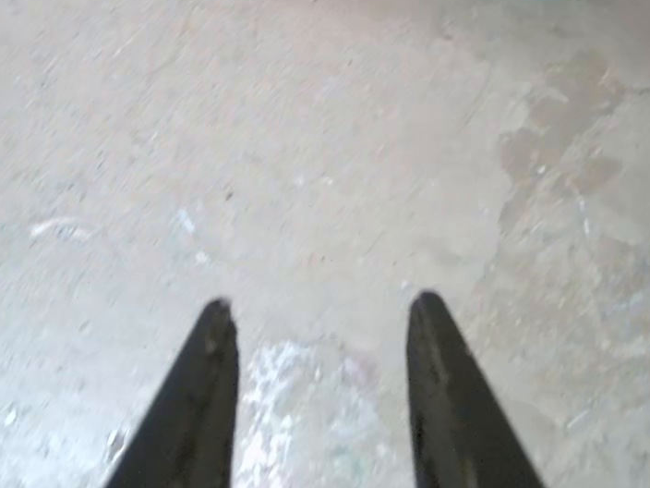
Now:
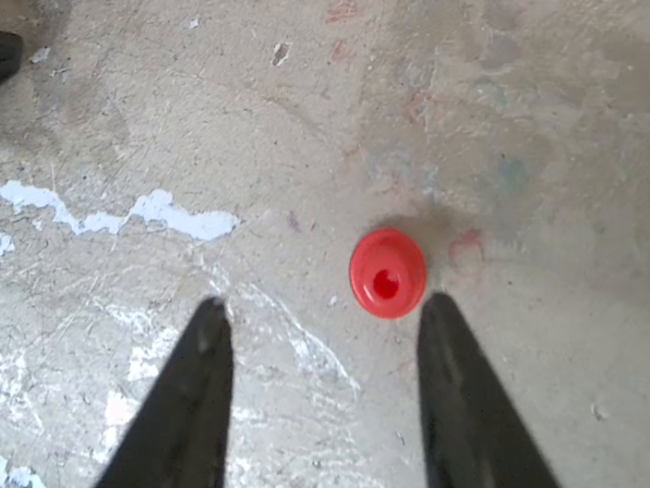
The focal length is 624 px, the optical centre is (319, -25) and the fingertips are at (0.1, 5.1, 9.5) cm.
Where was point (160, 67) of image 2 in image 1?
out of view
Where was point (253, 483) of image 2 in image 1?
out of view
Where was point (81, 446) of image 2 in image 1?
out of view
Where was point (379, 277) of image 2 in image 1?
out of view
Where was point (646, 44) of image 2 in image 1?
[498, 390]
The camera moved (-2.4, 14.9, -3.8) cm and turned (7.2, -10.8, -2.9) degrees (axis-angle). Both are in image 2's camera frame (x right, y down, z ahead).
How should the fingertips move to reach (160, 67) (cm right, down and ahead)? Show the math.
Match in image 1: out of view, so can't triangulate
Depth ≈ 24.9 cm
Right of the camera ≈ -6.4 cm
Down from the camera ≈ 3.4 cm
From the fingertips = (right, down, depth) - fingertips = (-6.4, 3.4, 24.9) - (0.1, 5.1, 9.5) = (-6.5, -1.7, 15.4) cm
Is that point where the fingertips would close? no
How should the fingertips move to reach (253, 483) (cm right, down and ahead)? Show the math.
Match in image 1: out of view, so can't triangulate
Depth ≈ 20.7 cm
Right of the camera ≈ -2.2 cm
Down from the camera ≈ 15.7 cm
From the fingertips = (right, down, depth) - fingertips = (-2.2, 15.7, 20.7) - (0.1, 5.1, 9.5) = (-2.3, 10.6, 11.2) cm
Is that point where the fingertips would close? no
